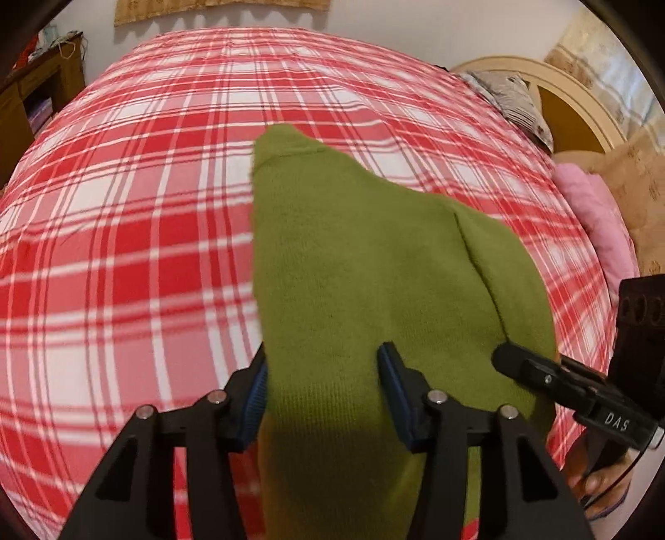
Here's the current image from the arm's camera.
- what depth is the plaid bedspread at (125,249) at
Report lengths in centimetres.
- Roughly 14.8 cm.
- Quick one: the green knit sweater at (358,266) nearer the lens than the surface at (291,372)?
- No.
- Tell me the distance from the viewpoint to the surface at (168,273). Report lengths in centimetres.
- Roughly 15.2 cm.
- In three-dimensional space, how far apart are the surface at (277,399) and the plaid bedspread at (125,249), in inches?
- Roughly 6.2 in.
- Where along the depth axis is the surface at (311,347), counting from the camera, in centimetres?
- Roughly 11.0 cm.
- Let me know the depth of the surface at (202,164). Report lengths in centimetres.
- Roughly 20.1 cm.
